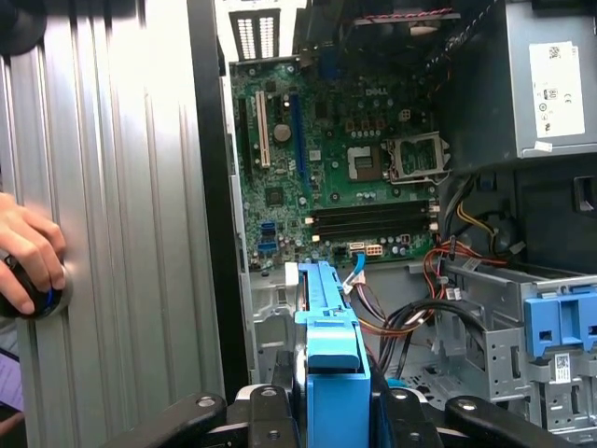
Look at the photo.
**Question:** Camera-to-spot at column 386, row 368 range, in inches? Roughly is fine.
**Answer:** 17 inches

**Question:** Roughly how much farther back than the spot at column 225, row 79 is the spot at column 45, row 91, in inches? Roughly is fine.
**Answer:** 6 inches

**Question:** Okay, the spot at column 200, row 355 versus the spot at column 574, row 327: which one's closer to the camera?
**Answer:** The spot at column 574, row 327

**Question:** what is distance of the spot at column 84, row 101 to the camera
Report lengths in inches. Roughly is fine.
**Answer:** 17 inches

**Question:** Can you estimate how far the spot at column 574, row 327 is from the spot at column 45, row 91, in inches? Roughly is fine.
**Answer:** 24 inches

**Question:** distance from camera to the spot at column 425, row 330, in inches? Roughly is fine.
**Answer:** 18 inches

